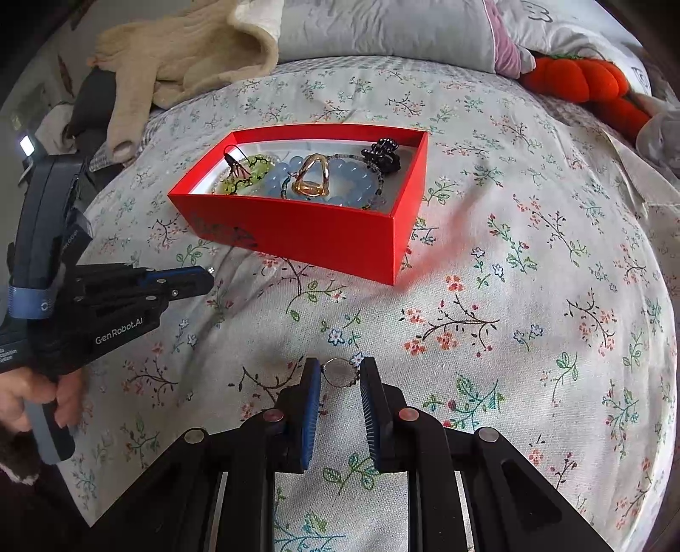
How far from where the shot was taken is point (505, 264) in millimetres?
149

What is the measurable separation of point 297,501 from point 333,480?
0.020 metres

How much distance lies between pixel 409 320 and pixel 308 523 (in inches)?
4.71

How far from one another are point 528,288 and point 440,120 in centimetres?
27.2

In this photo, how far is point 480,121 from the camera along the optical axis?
262mm

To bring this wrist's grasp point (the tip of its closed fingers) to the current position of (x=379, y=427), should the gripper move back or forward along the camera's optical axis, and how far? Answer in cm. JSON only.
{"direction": "back", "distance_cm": 5.7}

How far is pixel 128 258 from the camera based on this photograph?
21.2 centimetres

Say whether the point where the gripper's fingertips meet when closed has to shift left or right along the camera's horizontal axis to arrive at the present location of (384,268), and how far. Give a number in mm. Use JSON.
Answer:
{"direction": "right", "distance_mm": 23}

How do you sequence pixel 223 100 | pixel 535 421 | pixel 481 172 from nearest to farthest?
pixel 535 421 < pixel 481 172 < pixel 223 100

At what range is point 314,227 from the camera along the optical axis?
0.440 feet

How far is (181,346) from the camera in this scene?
0.161 metres

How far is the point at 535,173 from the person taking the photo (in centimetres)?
19.0

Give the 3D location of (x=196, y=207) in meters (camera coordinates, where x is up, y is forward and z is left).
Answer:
(0.066, 0.162, 0.105)

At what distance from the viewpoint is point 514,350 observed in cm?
12.5

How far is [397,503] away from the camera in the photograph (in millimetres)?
93

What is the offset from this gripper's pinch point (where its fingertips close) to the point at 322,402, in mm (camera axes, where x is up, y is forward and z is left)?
(-17, -2, 11)

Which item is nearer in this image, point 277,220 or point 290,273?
point 277,220

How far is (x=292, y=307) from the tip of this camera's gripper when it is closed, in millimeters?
49

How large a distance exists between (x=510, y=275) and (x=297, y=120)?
362 millimetres

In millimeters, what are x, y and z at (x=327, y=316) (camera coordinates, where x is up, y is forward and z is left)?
(-10, 149, 7)

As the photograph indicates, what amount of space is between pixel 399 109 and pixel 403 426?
387mm

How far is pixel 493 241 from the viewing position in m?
0.158

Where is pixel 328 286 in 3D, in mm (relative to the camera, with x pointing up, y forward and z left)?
(7, 156, 7)

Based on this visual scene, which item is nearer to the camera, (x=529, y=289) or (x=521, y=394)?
(x=521, y=394)

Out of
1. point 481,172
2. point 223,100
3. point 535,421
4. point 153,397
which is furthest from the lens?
point 223,100

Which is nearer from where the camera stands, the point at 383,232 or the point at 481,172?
the point at 383,232

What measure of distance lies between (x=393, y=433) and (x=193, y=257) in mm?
205
